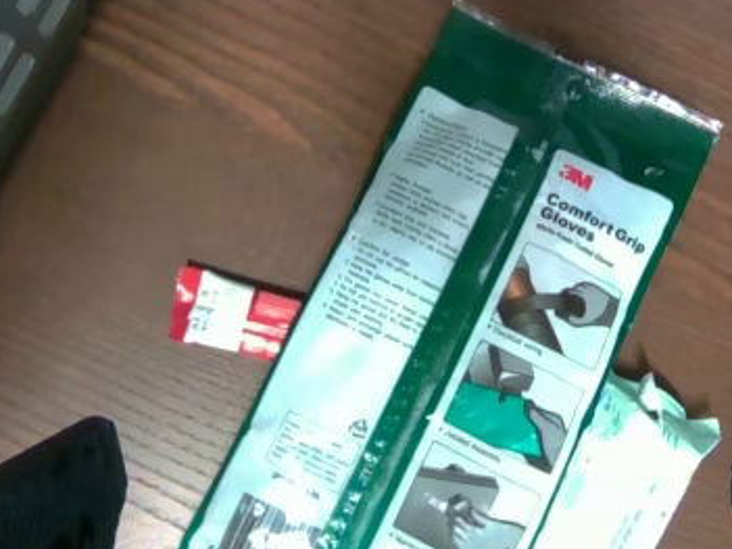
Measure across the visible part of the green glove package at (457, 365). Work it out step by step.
True size ~ 13.3 cm
Edge pixels: (312, 293), (588, 431)
Apparent size = sqrt((588 - 312)**2 + (431 - 293)**2) = 309 px
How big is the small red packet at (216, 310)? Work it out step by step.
True size ~ 5.3 cm
Edge pixels: (173, 298), (288, 331)
Apparent size = sqrt((288 - 173)**2 + (331 - 298)**2) = 120 px
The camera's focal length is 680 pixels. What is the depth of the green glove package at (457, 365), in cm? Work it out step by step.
Depth = focal length * true size / apparent size = 680 * 13.3 / 309 = 29.3 cm
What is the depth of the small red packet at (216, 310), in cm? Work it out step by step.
Depth = focal length * true size / apparent size = 680 * 5.3 / 120 = 30.0 cm
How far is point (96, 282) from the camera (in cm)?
30.3
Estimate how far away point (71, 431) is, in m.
0.088
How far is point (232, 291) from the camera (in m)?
0.305
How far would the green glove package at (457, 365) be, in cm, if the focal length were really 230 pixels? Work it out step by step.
Depth = focal length * true size / apparent size = 230 * 13.3 / 309 = 9.9 cm
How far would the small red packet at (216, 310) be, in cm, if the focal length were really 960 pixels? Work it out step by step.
Depth = focal length * true size / apparent size = 960 * 5.3 / 120 = 42.4 cm
